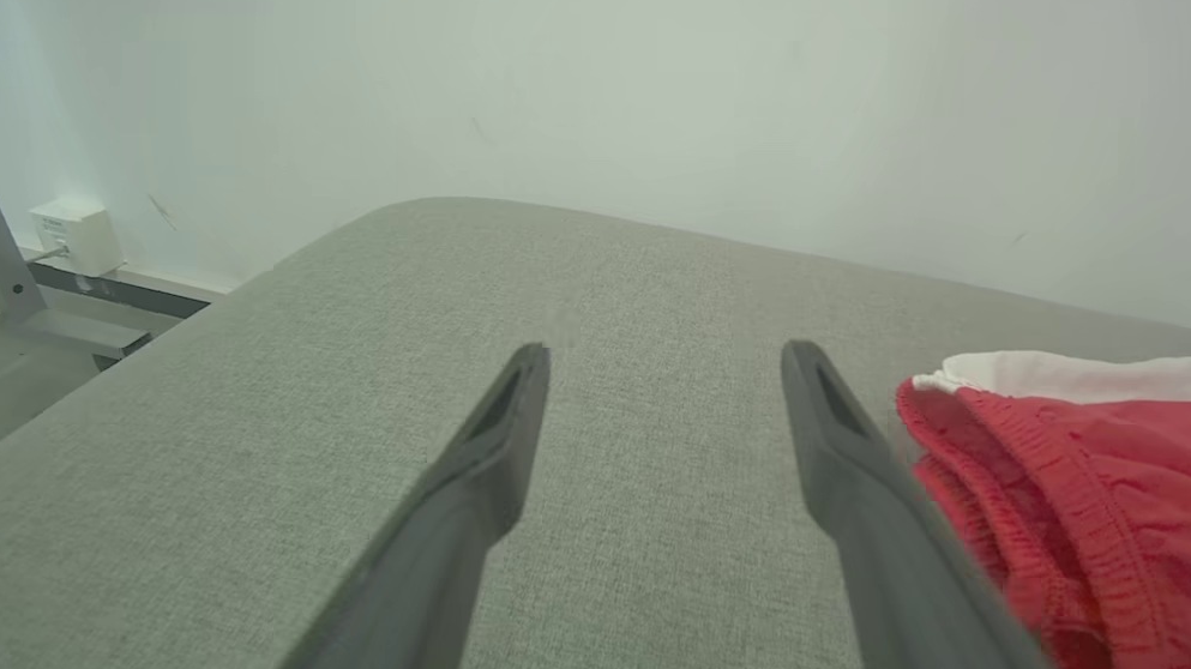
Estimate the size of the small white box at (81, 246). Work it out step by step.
Physical size: about 11.3 cm
Edges: (63, 198), (92, 276)
Size in pixels = sqrt((92 - 63)^2 + (276 - 198)^2) = 83 px
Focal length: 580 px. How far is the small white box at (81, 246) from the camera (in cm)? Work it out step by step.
Distance = focal length * physical size / size in pixels = 580 * 11.3 / 83 = 79.0 cm
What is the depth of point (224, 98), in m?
0.668
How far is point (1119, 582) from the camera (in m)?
0.174
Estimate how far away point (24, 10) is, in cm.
65.2
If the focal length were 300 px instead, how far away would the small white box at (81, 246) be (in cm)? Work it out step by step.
Distance = focal length * physical size / size in pixels = 300 * 11.3 / 83 = 40.8 cm
